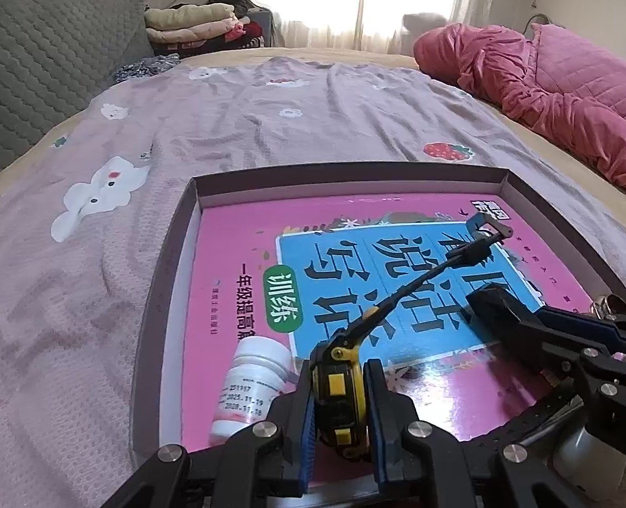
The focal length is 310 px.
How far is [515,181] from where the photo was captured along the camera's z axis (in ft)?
0.86

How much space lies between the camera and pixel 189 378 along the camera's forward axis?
0.444ft

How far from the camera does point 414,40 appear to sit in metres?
2.26

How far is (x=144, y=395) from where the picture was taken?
10.5cm

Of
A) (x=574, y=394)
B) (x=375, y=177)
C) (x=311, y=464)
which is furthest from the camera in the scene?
(x=375, y=177)

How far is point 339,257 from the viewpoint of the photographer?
20.3 centimetres

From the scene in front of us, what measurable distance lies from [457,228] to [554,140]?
25.25 inches

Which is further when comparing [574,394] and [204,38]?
[204,38]

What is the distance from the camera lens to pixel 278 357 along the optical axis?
124 mm

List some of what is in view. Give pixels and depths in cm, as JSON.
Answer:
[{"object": "pink quilt", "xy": [576, 101], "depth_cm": 49.4}, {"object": "white pill bottle", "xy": [251, 391], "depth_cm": 10.7}, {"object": "pink book", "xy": [225, 309], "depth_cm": 17.0}, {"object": "shallow dark-rimmed tray", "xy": [164, 299], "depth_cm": 15.3}]

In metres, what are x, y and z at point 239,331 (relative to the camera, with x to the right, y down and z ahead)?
(-0.040, 0.040, 0.159)

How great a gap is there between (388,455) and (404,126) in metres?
0.46

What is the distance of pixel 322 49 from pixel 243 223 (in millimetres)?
1539

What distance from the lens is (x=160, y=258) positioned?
16.0 centimetres

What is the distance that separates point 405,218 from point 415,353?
12.4cm

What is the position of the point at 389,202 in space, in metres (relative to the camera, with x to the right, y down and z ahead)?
(0.064, -0.045, 0.257)

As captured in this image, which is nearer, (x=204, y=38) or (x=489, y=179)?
(x=489, y=179)

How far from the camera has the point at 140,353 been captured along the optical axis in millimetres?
116
